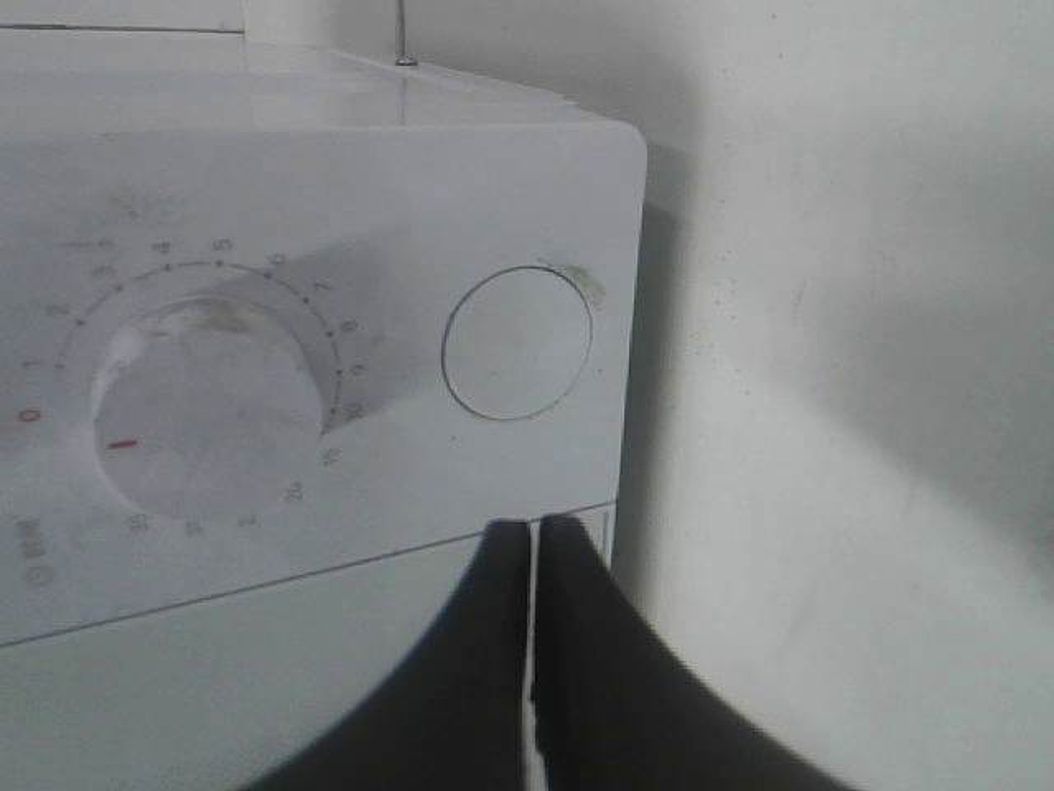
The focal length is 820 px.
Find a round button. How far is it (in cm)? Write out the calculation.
Location: (519, 345)
Edges: (517, 267), (517, 419)
Size in pixels = 419 - 267 = 152 px
True size ≈ 3.5 cm
Depth = focal length × true size / size in pixels = 820 × 3.5 / 152 = 18.9 cm
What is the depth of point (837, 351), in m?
0.15
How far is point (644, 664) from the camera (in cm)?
8.0
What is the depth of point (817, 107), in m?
0.15
